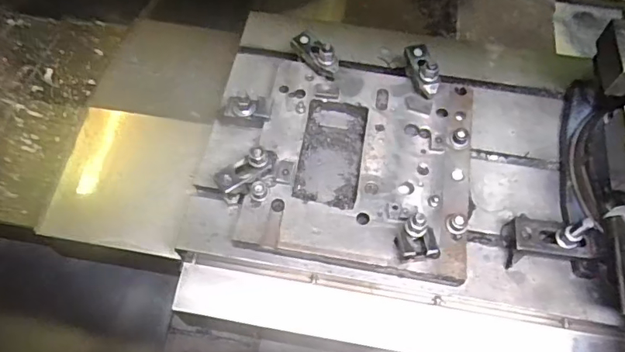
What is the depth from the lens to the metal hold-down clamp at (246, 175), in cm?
75.3
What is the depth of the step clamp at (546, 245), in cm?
71.4
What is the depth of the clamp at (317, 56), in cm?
85.1
